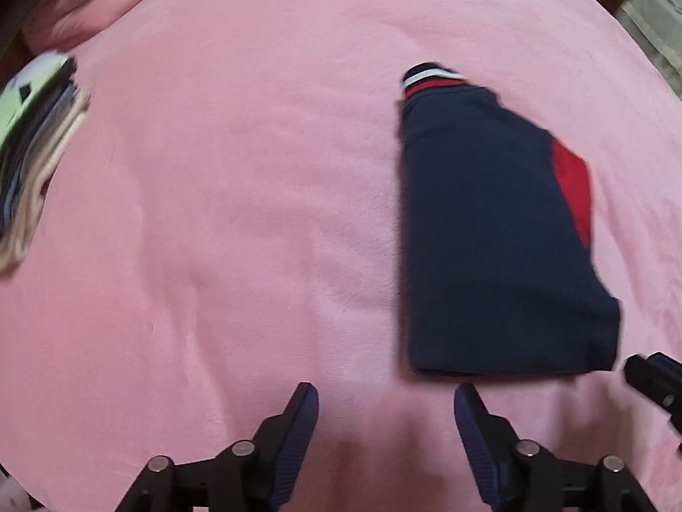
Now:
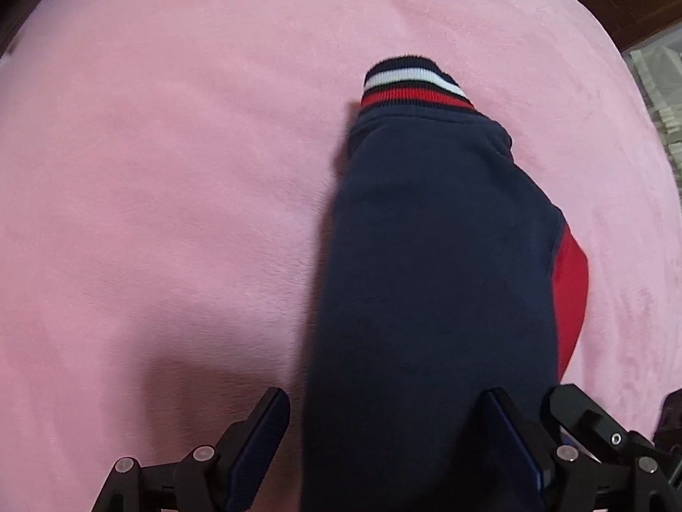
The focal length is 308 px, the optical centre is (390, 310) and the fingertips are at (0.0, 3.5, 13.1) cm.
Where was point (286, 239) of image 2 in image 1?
[378, 177]
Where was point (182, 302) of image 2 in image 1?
[318, 218]
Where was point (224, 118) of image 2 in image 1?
[322, 120]
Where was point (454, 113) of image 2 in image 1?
[456, 88]
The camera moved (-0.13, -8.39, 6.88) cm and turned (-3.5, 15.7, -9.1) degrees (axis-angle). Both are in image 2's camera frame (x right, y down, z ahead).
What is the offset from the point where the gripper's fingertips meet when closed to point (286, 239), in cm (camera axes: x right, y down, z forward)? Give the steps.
Match in image 1: (378, 177)
Lens distortion: too large to triangulate
Estimated depth ≈ 13.2 cm
Right of the camera ≈ -4.7 cm
Down from the camera ≈ -3.2 cm
From the fingertips = (right, down, depth) - fingertips = (-4.7, -3.2, 13.2) - (0.0, 3.5, 13.1) = (-4.7, -6.7, 0.1) cm
Between the fingers? no
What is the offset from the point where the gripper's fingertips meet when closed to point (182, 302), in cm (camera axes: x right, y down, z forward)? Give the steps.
Match in image 1: (318, 218)
Lens distortion: noticeable, but triangulation still works here
Corrected for the turn = (318, 218) rotated by (3.5, -15.7, 9.1) degrees = (238, 167)
Shift in y = 167 - 302 = -135 px
Pixels from centre = 167 - 310 = -143 px
Depth = (focal length × move down - pixels from centre × move ahead) / shift = (308 × (-8.39) - (-143) × 6.88) / (-135) = (-2584.12 - (-983.84)) / (-135) = -1600.28 / (-135) = 11.9 cm
Right of the camera ≈ -9.6 cm
Down from the camera ≈ -0.4 cm
From the fingertips = (right, down, depth) - fingertips = (-9.6, -0.4, 11.9) - (0.0, 3.5, 13.1) = (-9.6, -3.9, -1.2) cm
Between the fingers? no
